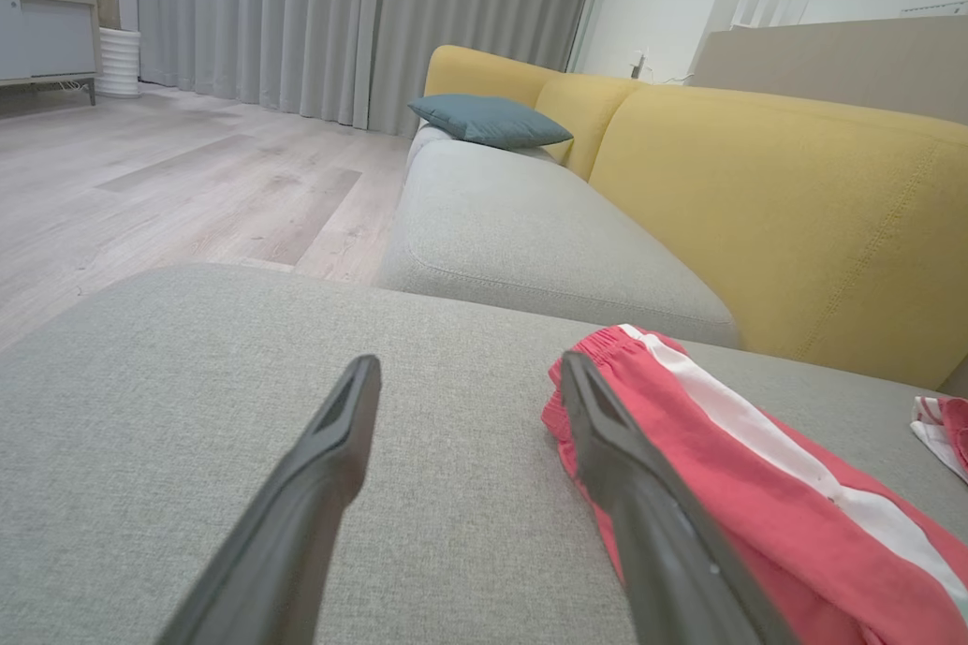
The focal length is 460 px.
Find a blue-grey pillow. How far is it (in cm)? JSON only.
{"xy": [493, 122], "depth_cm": 160.5}
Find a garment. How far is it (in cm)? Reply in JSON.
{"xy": [864, 571], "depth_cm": 17.3}
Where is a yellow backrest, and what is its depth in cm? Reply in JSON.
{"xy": [856, 217], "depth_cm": 59.8}
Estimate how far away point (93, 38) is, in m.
2.23
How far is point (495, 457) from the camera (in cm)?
27.0
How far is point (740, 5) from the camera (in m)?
1.53
